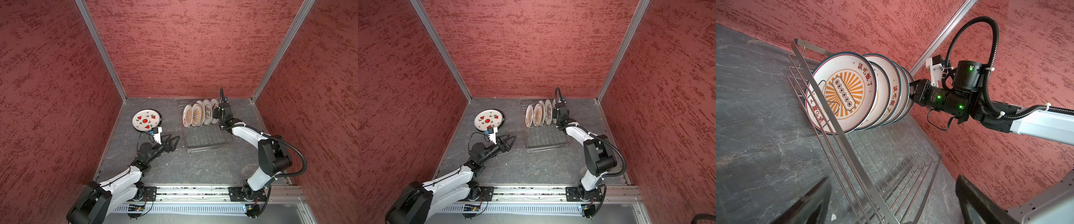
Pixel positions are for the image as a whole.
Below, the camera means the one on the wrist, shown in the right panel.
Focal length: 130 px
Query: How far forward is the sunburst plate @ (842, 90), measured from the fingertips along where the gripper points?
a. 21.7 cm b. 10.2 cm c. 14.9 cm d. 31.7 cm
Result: a
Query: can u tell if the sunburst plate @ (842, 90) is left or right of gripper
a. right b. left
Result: b
